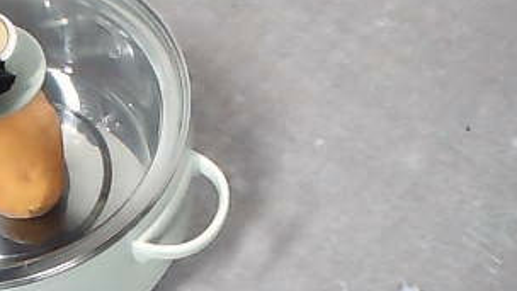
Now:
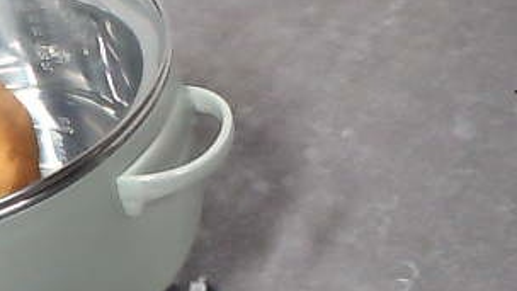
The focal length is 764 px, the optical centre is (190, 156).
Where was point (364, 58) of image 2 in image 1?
[351, 62]
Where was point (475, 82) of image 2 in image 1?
[437, 111]
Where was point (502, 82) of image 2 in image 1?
[459, 116]
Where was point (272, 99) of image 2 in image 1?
[264, 92]
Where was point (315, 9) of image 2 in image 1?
out of view
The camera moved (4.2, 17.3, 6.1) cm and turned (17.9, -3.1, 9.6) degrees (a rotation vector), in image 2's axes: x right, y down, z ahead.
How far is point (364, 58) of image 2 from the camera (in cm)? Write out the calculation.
Same point in image 1: (351, 62)
Lens distortion: small
Without the rotation = (351, 62) rotated by (-17.9, 3.1, -9.6) degrees = (398, 272)
Parallax in y = 272 - 58 = 214 px
Pixels from centre = 272 - 156 = 116 px
Depth = (focal length * move down - pixels from centre * move ahead) / parallax = (764 * 17.3 - 116 * 6.1) / 214 = (13217.2 - 707.6) / 214 = 12509.6 / 214 = 58.5 cm
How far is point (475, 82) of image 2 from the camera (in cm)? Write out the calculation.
Same point in image 1: (437, 111)
Lens distortion: small
Without the rotation = (437, 111) rotated by (-17.9, 3.1, -9.6) degrees = (499, 307)
Parallax in y = 307 - 82 = 225 px
Pixels from centre = 307 - 156 = 151 px
Depth = (focal length * move down - pixels from centre * move ahead) / parallax = (764 * 17.3 - 151 * 6.1) / 225 = (13217.2 - 921.1) / 225 = 12296.1 / 225 = 54.6 cm
